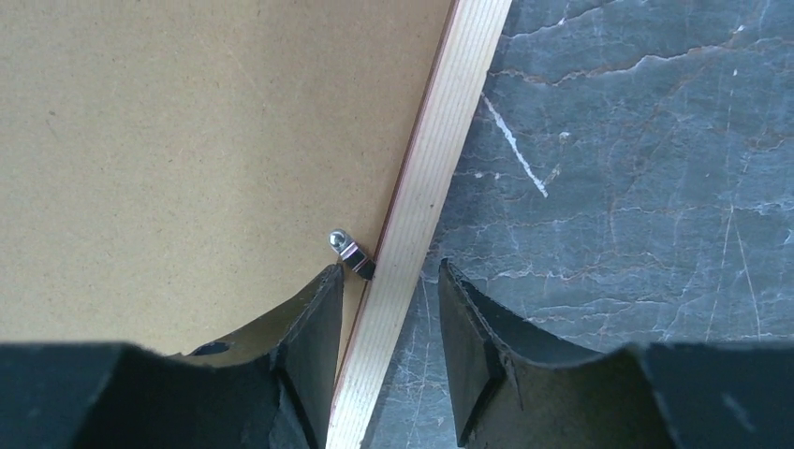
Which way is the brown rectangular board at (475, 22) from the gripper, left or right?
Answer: right
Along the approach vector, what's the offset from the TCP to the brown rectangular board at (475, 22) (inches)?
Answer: approximately 2.3 in
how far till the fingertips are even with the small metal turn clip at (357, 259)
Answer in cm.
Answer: approximately 1.1 cm
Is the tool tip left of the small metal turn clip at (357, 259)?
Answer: no
